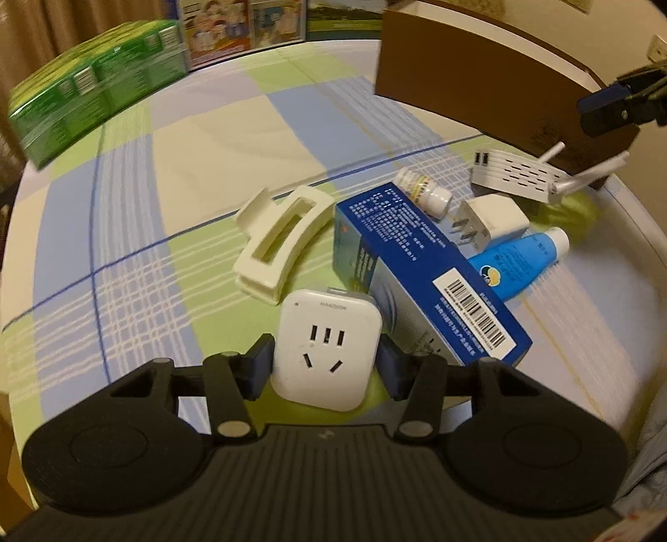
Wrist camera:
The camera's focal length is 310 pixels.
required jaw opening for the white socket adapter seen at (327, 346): 4.4 cm
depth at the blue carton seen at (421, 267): 13.9 cm
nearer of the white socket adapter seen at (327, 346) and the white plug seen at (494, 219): the white socket adapter
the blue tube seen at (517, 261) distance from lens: 20.0 cm
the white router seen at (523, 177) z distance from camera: 20.9 cm
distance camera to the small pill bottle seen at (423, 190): 22.8 cm
